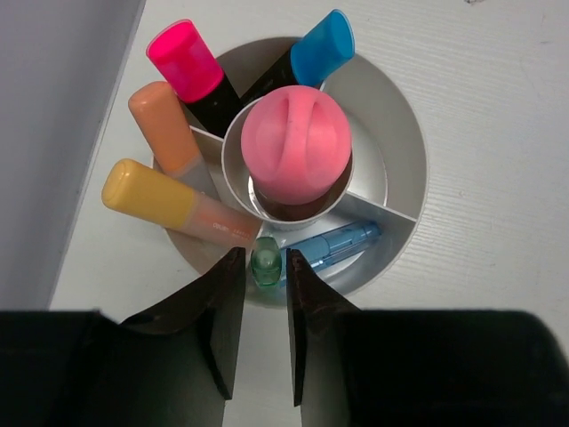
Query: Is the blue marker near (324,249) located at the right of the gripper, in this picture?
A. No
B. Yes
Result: B.
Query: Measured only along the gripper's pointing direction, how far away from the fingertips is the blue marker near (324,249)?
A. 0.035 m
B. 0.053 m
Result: A.
